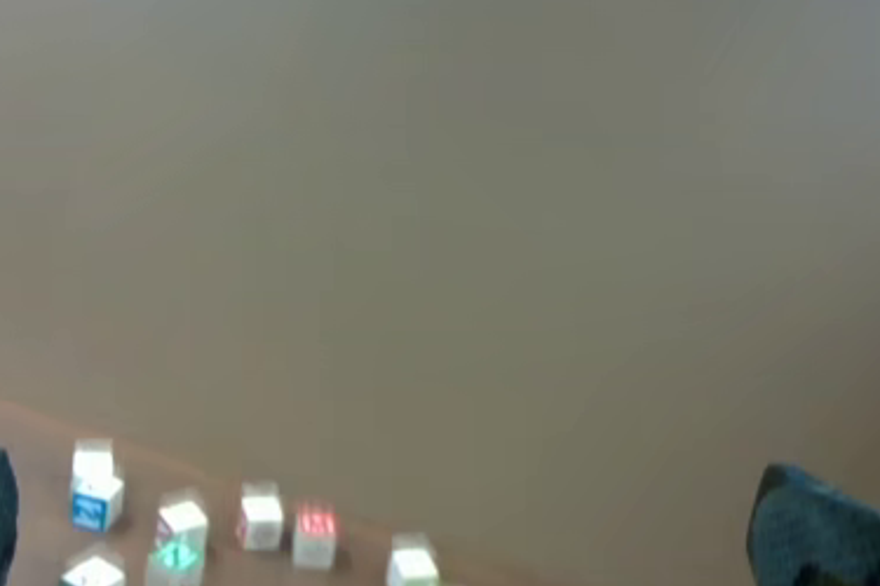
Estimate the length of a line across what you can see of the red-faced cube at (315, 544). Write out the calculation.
Physical span ≈ 4.8 cm
Edges: (315, 505), (315, 568)
Apparent span = 568 − 505 = 63 px
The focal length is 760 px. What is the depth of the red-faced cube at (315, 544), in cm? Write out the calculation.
Depth = focal length × physical span / apparent span = 760 × 4.8 / 63 = 57.9 cm
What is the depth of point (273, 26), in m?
0.646
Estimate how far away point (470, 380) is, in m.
0.648
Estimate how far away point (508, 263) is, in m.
0.626
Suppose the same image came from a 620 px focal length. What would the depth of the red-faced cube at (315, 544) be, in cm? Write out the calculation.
Depth = focal length × physical span / apparent span = 620 × 4.8 / 63 = 47.2 cm
